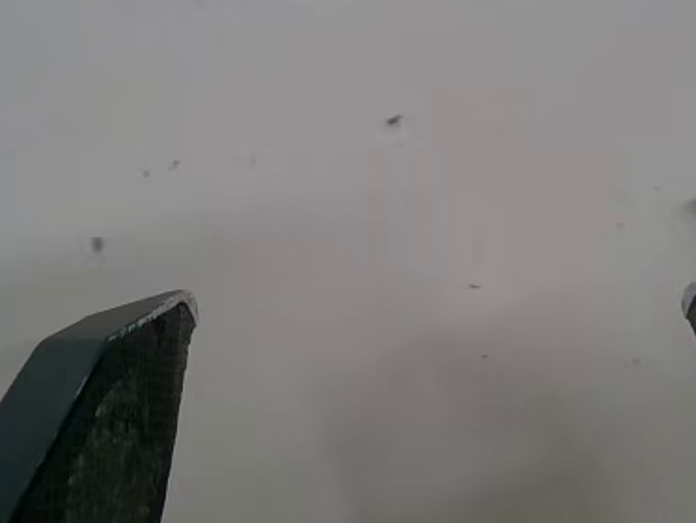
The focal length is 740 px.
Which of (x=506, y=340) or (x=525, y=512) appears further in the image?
(x=506, y=340)

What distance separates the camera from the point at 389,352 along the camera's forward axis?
137 mm

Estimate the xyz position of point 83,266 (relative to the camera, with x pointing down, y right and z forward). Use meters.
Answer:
(0.001, -0.051, 0.143)

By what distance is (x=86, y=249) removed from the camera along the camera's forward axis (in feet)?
0.479

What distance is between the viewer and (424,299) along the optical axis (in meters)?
0.146

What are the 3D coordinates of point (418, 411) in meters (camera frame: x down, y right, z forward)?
(0.026, 0.013, 0.130)

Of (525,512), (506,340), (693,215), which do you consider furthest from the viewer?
(693,215)

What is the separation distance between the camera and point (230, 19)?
0.663 ft

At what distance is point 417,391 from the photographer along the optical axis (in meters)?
0.133

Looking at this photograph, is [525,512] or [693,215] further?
[693,215]

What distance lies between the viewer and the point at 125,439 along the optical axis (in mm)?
77

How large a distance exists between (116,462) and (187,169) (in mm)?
99

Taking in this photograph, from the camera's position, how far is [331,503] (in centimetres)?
11.8

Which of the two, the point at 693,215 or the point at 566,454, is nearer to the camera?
the point at 566,454

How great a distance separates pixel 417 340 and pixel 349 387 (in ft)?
0.054

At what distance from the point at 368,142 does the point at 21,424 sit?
0.401 ft

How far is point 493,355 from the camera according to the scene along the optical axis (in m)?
0.138

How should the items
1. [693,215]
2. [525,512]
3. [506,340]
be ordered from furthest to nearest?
[693,215] > [506,340] > [525,512]

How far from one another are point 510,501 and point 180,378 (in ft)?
0.193

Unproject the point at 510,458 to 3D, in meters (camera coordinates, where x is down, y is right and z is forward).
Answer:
(0.034, 0.028, 0.125)

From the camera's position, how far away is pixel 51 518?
62mm

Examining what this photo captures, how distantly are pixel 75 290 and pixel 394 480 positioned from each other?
68 millimetres

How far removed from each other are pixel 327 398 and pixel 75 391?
0.067 m
